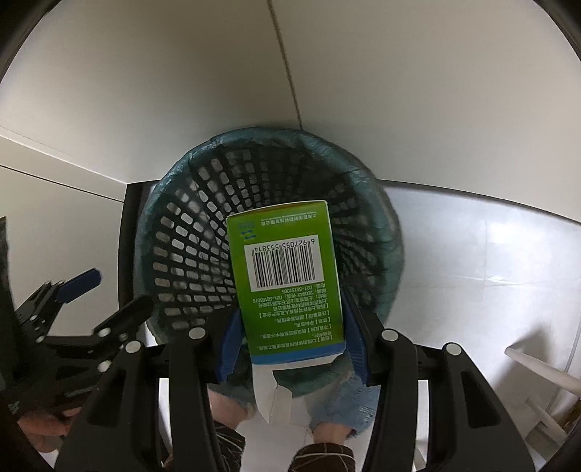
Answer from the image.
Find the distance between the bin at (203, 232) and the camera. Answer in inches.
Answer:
Around 12.1 in
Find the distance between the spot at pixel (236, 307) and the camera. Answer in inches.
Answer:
Around 3.8 in
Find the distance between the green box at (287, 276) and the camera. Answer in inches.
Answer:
Around 3.9 in
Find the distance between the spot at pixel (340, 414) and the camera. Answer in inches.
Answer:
Around 13.1 in
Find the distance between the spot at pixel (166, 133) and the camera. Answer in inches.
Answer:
Around 8.3 in
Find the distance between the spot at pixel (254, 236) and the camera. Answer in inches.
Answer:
Around 3.9 in
